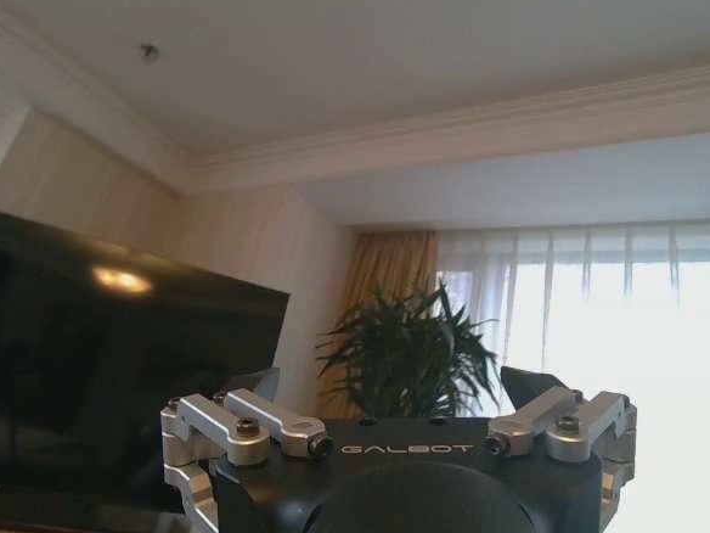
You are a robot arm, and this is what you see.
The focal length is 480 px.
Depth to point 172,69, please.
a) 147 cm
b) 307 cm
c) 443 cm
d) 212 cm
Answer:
d)
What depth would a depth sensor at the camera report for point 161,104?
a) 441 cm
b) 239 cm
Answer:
b)
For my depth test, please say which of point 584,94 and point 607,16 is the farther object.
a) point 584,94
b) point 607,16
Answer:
a)
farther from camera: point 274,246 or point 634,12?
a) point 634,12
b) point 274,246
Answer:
b)
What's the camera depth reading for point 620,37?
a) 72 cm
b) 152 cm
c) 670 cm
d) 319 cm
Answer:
b)
